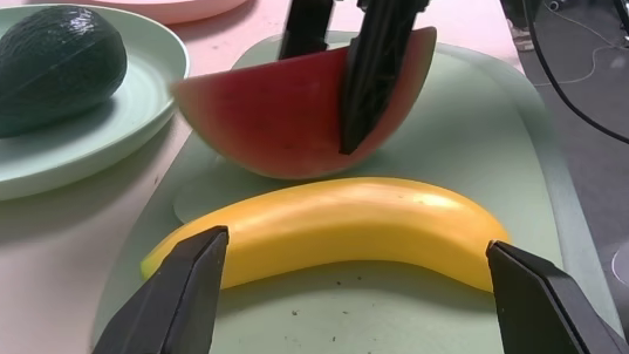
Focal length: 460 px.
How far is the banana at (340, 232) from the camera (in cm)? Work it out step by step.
Physical span ≈ 13.5 cm
Opposite edges: (175, 231), (508, 235)
Span in the image = √((508 - 175)² + (235 - 231)²) = 333 px
Distance = focal length · physical span / span in the image = 460 · 13.5 / 333 = 18.6 cm
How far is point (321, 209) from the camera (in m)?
0.190
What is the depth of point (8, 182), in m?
0.206
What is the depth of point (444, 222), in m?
0.190
